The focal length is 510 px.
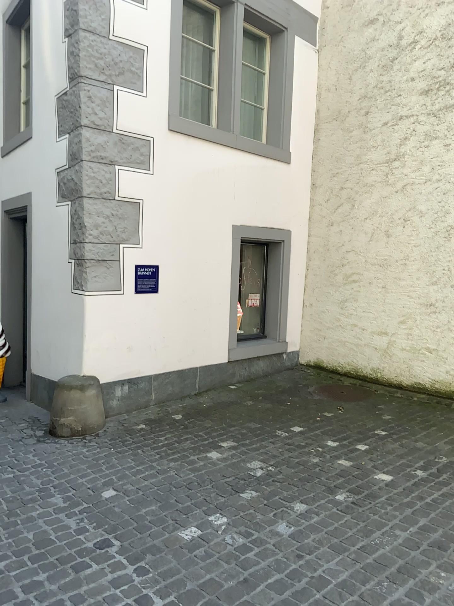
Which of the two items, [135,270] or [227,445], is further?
[135,270]

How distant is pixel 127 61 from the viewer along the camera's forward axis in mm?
4613

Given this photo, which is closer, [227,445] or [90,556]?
[90,556]

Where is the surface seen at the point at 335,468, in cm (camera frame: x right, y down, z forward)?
(74, 115, 347)

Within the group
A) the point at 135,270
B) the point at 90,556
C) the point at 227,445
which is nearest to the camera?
the point at 90,556

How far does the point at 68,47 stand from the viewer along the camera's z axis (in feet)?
14.0

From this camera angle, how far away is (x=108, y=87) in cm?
449

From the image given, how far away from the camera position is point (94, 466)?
362 centimetres

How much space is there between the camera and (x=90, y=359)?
4543 mm

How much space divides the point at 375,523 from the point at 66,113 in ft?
12.9

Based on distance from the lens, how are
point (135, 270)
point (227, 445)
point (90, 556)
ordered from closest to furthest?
point (90, 556), point (227, 445), point (135, 270)

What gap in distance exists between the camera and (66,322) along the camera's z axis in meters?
4.88

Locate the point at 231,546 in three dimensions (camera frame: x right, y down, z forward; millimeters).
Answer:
(19, 1231, 2539)

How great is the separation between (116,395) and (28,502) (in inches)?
75.4

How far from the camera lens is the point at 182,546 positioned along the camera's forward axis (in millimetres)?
2557

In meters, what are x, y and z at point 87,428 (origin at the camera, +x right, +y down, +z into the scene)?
(-1.19, 1.08, 4.29)

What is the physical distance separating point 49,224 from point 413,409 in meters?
3.97

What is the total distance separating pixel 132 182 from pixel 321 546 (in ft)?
11.5

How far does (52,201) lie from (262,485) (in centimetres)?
329

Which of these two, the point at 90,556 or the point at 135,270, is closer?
the point at 90,556

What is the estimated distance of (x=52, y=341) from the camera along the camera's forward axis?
4977 mm

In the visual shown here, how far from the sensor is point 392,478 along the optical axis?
3.31 meters

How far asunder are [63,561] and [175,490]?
2.84 feet
